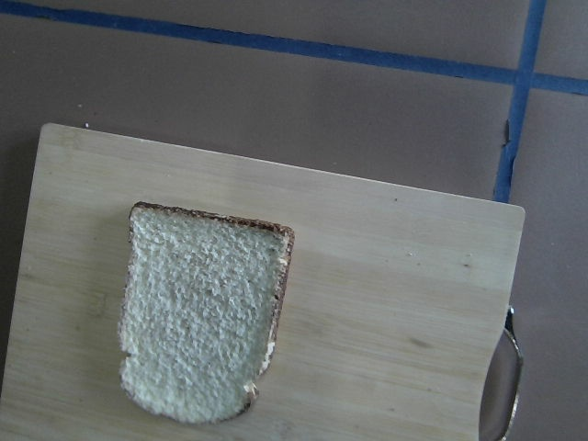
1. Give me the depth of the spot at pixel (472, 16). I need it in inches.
11.5 in, roughly.
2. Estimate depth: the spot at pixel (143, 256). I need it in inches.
Around 11.7 in.
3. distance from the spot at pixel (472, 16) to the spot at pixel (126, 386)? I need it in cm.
roughly 35.2 cm
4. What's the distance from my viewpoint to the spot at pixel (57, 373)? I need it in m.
It's about 0.307 m away.
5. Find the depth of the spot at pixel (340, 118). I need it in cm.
The depth is 29.9 cm.
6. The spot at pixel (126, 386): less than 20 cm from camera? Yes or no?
no
